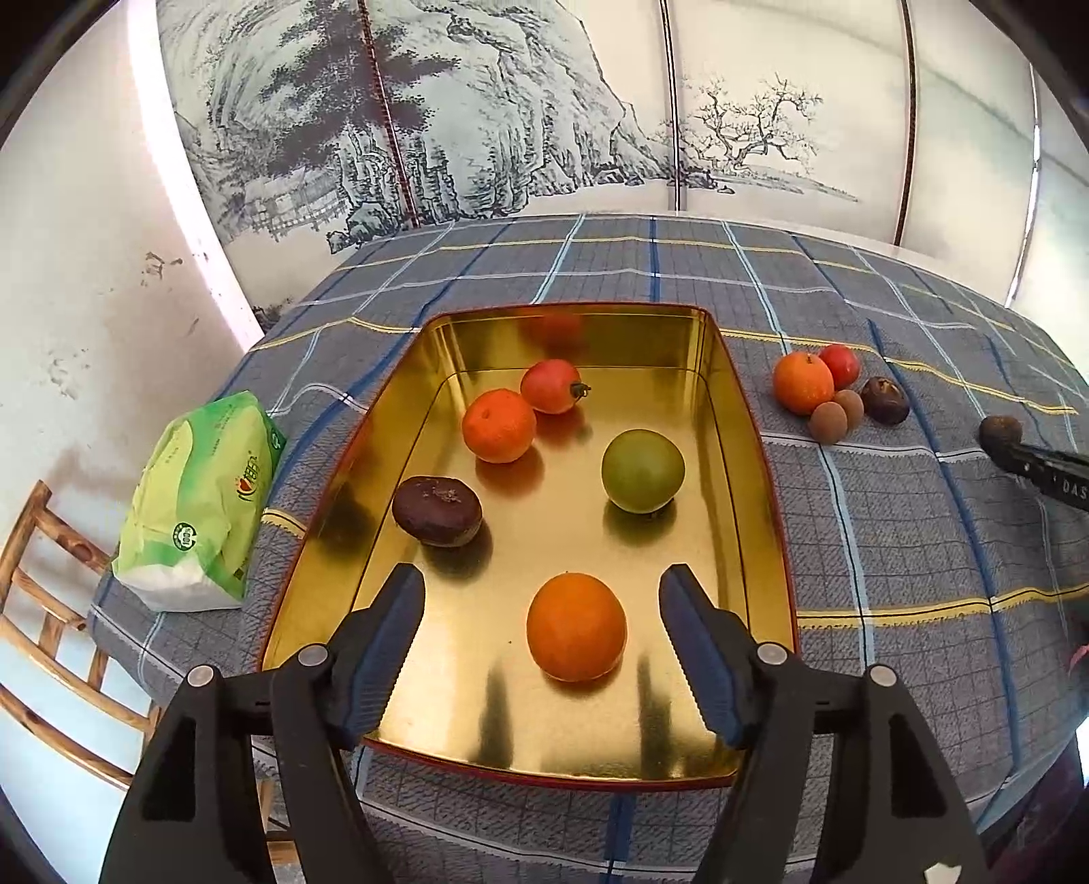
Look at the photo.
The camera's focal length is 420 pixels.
Operator: Taking x as the pixel column, increasing rightward, which object would argmin over x return: the dark brown fruit @ [437, 512] or the green tissue pack?
Robot: the green tissue pack
Operator: Which side of centre, left or right, is the only one the green tissue pack is absent from?
Robot: right
Operator: Treated as a south-up map, would the painted screen lie to the north of the red tomato @ [552, 386]?
Robot: no
Operator: Suppose a lens blur is added that grows stronger with distance from the camera. Which of the painted screen or the tangerine @ [499, 426] would be less blurred?
Robot: the tangerine
